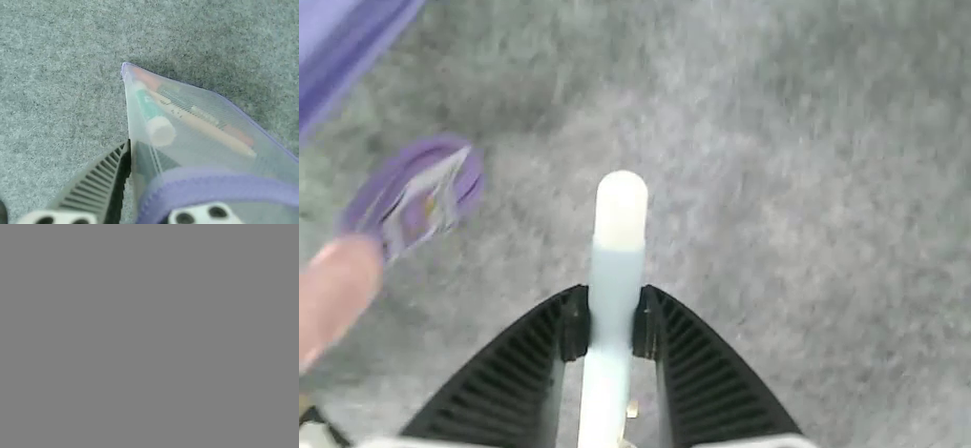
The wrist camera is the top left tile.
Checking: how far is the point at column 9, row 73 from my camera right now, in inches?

Somewhere near 10.3 inches.

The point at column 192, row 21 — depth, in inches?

Around 11.1 inches.

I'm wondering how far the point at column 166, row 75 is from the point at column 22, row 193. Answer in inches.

Around 9.4 inches, point to point.

